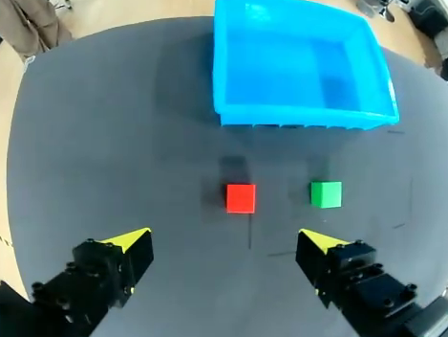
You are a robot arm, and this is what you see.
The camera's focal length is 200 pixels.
**Question:** Looking at the picture, would you say the green cube at 326,192 is left or right of the red cube at 239,194?
**Answer:** right

**Question:** The red cube at 239,194 wider than 42 mm?
**Answer:** no

**Question:** On screen, is the red cube at 239,194 positioned down or up compared with the blue plastic box at 298,62?
**Answer:** down

